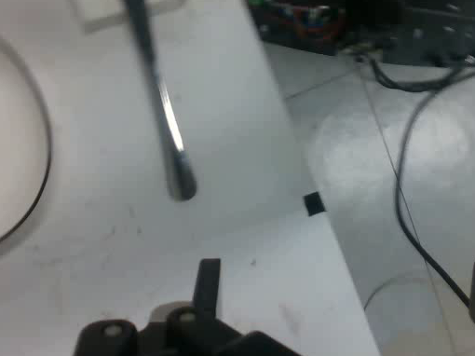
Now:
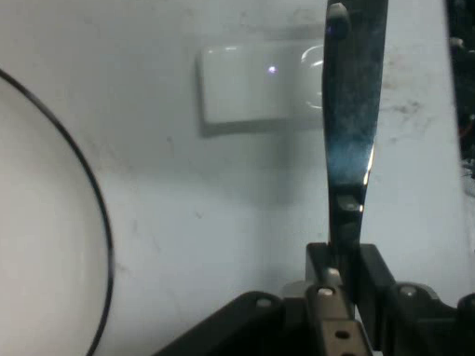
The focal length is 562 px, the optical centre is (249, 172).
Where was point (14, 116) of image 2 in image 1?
out of view
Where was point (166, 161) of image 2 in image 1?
[67, 54]
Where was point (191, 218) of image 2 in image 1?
[92, 88]
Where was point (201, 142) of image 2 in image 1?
[85, 37]
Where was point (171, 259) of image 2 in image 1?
[87, 117]
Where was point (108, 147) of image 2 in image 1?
[28, 52]
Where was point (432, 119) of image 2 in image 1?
out of view
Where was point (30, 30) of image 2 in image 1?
out of view
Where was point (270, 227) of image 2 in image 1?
[143, 84]
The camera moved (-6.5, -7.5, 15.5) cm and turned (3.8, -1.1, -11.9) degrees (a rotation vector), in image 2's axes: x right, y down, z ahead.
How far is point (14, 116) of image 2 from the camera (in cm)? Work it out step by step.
Same point in image 1: out of view, so can't triangulate
Depth by eye ~ 23.6 cm
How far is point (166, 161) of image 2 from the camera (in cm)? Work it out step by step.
Same point in image 1: (67, 54)
Lens distortion: small
Corrected for the turn = (67, 54) rotated by (-3.8, 1.1, 11.9) degrees = (105, 60)
Parallax in y = 60 - 161 = -101 px
Pixels from centre = 60 - 172 = -112 px
Depth = (focal length * move down - pixels from centre * move ahead) / parallax = (562 * (-7.5) - (-112) * 15.5) / (-101) = (-4215 - (-1736)) / (-101) = -2479 / (-101) = 24.5 cm
